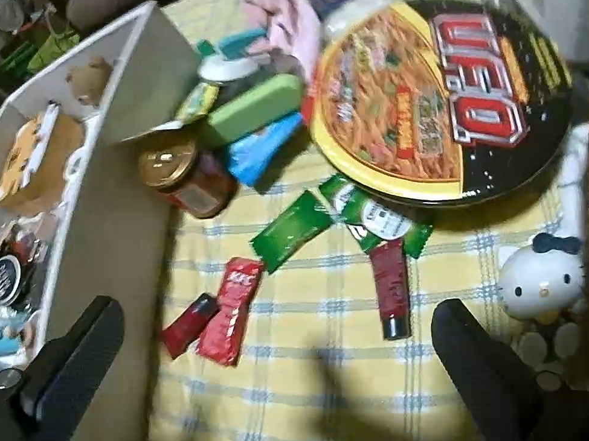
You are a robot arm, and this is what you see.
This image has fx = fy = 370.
To grasp the can located at (188, 177), the gripper must open about 4.6 centimeters.
The thin red packet located at (222, 337) sits 23.3 centimeters from the camera.
Lengthwise, the can located at (188, 177) comes in at around 7.8 centimeters.
